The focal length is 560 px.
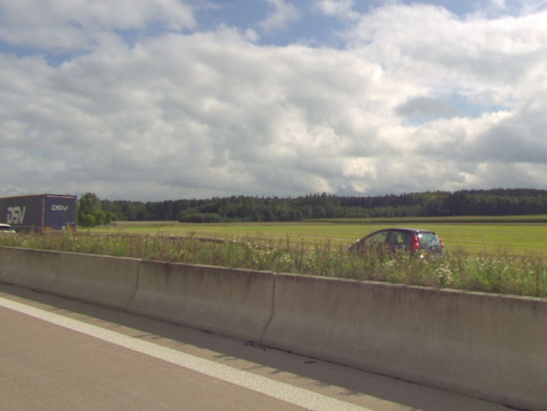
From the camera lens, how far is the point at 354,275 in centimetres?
593

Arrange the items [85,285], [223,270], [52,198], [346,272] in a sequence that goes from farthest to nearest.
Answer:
[52,198]
[85,285]
[223,270]
[346,272]

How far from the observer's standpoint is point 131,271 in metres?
9.49

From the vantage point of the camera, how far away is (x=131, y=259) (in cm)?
1008

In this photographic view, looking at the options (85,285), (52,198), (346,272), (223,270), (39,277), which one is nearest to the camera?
(346,272)

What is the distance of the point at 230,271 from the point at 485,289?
3612 millimetres

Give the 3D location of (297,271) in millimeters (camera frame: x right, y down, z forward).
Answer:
(317, 802, 7024)

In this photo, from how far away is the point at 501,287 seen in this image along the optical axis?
4.62 meters

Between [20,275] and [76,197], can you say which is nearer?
[20,275]

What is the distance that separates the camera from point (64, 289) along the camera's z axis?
37.6ft

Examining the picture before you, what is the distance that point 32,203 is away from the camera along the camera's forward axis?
5061 cm

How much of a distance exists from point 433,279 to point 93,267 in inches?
283

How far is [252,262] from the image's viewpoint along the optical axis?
7776 millimetres

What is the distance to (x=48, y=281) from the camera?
12.3 m

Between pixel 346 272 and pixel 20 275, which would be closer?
pixel 346 272

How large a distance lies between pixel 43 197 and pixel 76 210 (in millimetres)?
2838

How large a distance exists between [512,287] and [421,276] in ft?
3.05

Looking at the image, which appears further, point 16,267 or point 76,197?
point 76,197

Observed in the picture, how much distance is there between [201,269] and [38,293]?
584cm

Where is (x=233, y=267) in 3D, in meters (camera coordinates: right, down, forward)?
(-0.52, 0.84, 7.92)

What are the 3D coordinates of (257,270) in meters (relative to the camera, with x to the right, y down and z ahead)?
(-0.17, 0.80, 7.21)

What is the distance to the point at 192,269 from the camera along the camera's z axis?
809 cm

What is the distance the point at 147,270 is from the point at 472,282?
554 cm
